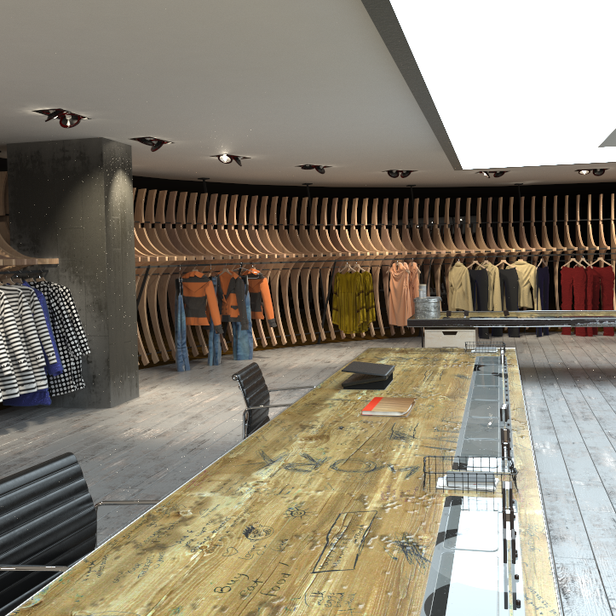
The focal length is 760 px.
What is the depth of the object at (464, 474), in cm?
247.5
